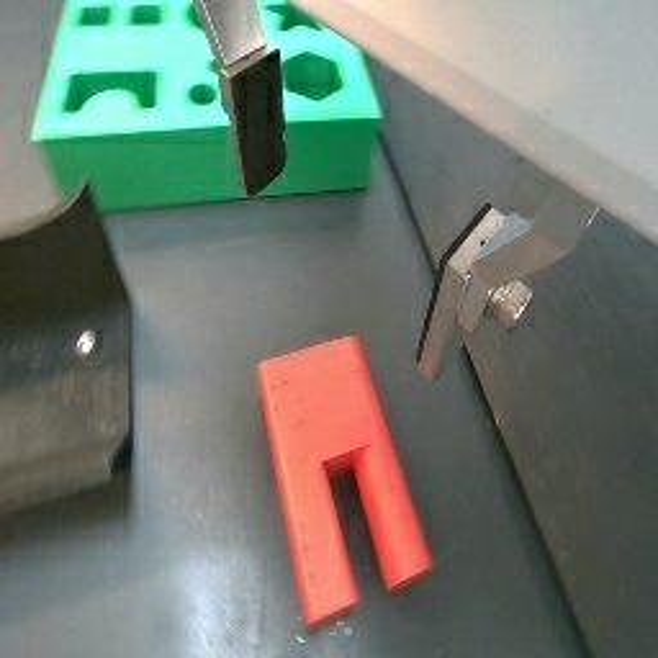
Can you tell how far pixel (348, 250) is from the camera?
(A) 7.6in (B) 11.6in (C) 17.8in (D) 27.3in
B
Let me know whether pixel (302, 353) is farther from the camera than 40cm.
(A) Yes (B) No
B
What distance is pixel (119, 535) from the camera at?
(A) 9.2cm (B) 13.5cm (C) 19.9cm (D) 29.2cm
C
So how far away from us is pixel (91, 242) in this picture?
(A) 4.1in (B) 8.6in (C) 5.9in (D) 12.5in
B
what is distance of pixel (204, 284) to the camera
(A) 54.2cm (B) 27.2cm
B
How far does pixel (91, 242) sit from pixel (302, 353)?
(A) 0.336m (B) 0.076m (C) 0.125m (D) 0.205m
C
